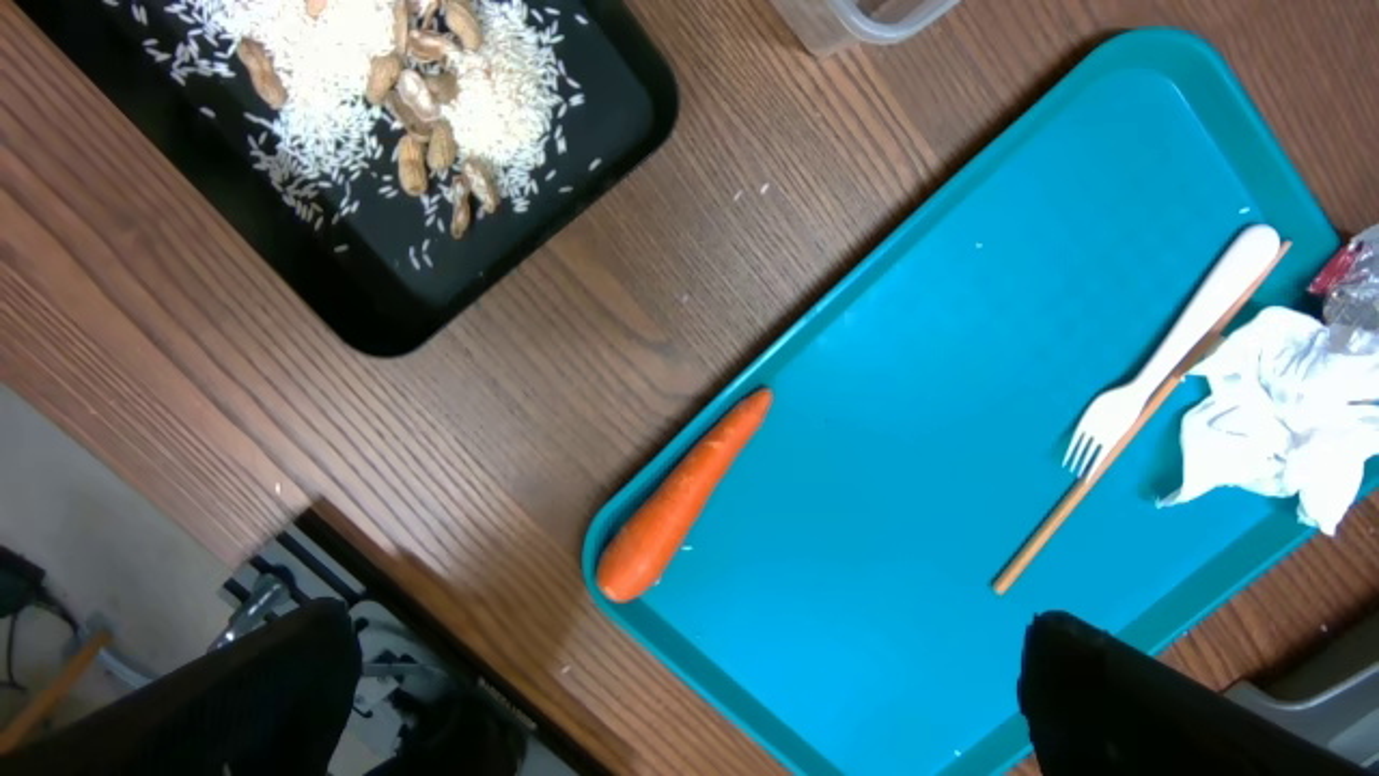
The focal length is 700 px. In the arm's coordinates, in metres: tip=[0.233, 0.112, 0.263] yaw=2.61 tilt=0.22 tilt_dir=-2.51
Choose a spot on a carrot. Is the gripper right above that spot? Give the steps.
Carrot: pixel (649, 539)
Going straight down, the gripper lands at: (645, 322)
Offset right in the image ≈ 0.001 m
Offset up in the image ≈ -0.108 m
Image right, in the arm's axes = (cos(yaw), sin(yaw)) = (cos(2.61), sin(2.61)) = (-0.862, 0.507)
Image up, in the arm's axes = (-sin(yaw), cos(yaw)) = (-0.507, -0.862)
Move = offset right * image right + offset up * image up = 0.001 * (-0.862, 0.507) + (-0.108) * (-0.507, -0.862) = (0.054, 0.094) m
Target = tip + move = (0.233, 0.112) + (0.054, 0.094) = (0.287, 0.206) m
Length of the move = sqrt(0.054^2 + 0.094^2) = 0.108 m
Lined up (within 0.02 m)? 0.108 >= 0.02, so no
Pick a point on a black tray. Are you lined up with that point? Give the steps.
Black tray: pixel (384, 302)
Going straight down, the gripper lands at: (645, 322)
Offset right in the image ≈ -0.128 m
Offset up in the image ≈ 0.011 m
Image right, in the arm's axes = (cos(yaw), sin(yaw)) = (cos(2.61), sin(2.61)) = (-0.862, 0.507)
Image up, in the arm's axes = (-sin(yaw), cos(yaw)) = (-0.507, -0.862)
Move = offset right * image right + offset up * image up = -0.128 * (-0.862, 0.507) + 0.011 * (-0.507, -0.862) = (0.105, -0.074) m
Target = tip + move = (0.233, 0.112) + (0.105, -0.074) = (0.338, 0.038) m
Length of the move = sqrt(0.105^2 + (-0.074)^2) = 0.128 m
Lined up (within 0.02 m)? 0.128 >= 0.02, so no
